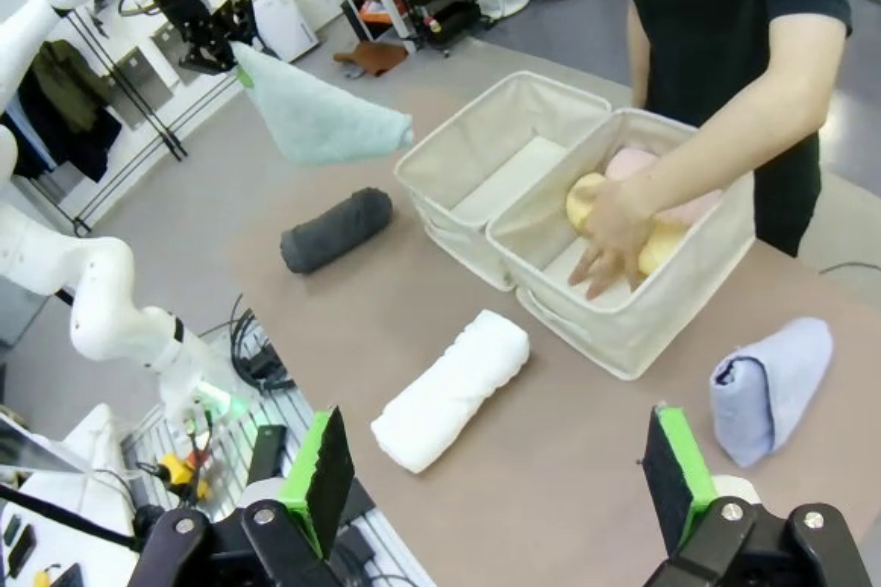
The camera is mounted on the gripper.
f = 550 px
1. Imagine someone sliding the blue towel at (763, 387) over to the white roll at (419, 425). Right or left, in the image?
left
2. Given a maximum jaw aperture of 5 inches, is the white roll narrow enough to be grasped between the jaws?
yes
